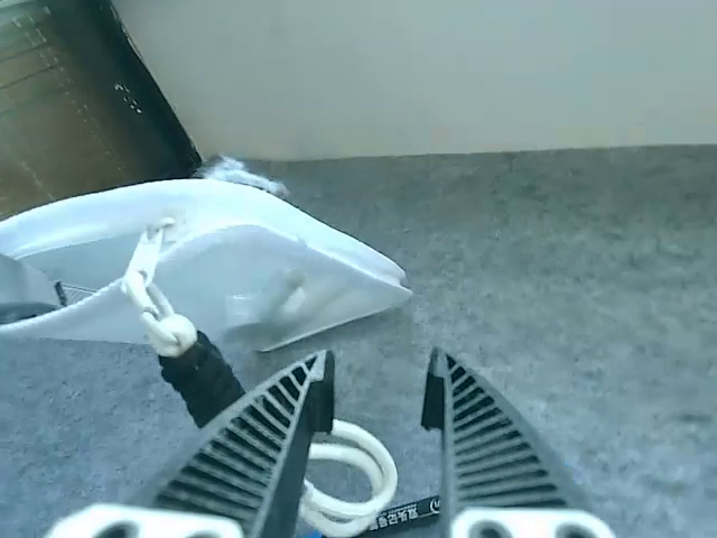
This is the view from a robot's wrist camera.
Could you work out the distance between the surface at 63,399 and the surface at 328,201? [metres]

Straight line: 0.291 m.

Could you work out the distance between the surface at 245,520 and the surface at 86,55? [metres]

Straight line: 0.667 m.

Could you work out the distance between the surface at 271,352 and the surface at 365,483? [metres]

Straight line: 0.134 m.

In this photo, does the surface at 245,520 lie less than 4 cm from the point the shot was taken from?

no

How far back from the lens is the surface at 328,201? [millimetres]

517 mm or so.

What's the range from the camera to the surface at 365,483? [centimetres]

26.2 cm.

